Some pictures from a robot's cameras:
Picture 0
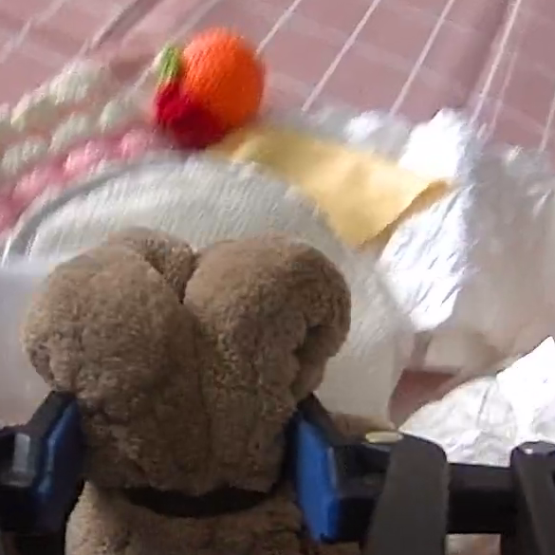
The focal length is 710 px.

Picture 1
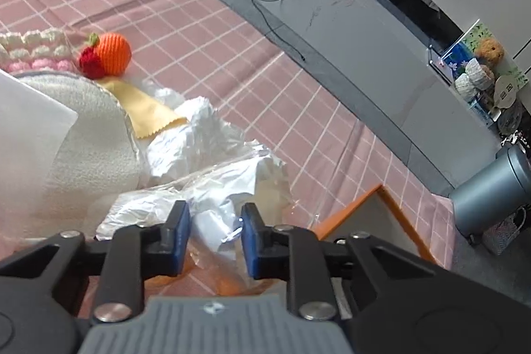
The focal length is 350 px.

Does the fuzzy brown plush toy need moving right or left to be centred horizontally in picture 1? left
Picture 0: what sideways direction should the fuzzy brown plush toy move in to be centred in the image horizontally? right
